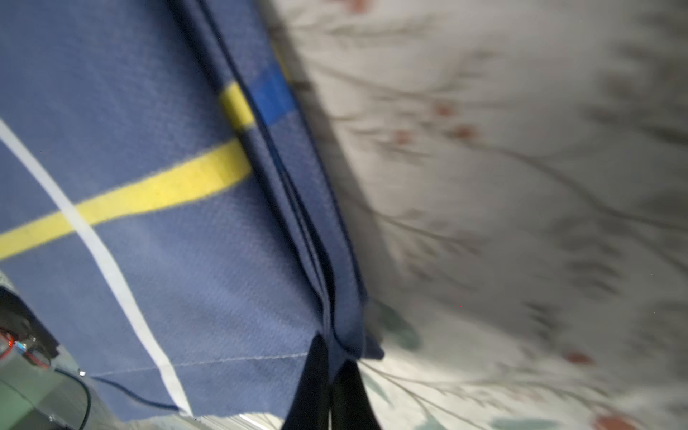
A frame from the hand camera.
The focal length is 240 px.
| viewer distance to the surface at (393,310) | 8.5 cm |
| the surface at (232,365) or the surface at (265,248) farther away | the surface at (232,365) |
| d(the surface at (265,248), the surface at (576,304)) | 9.0 cm |
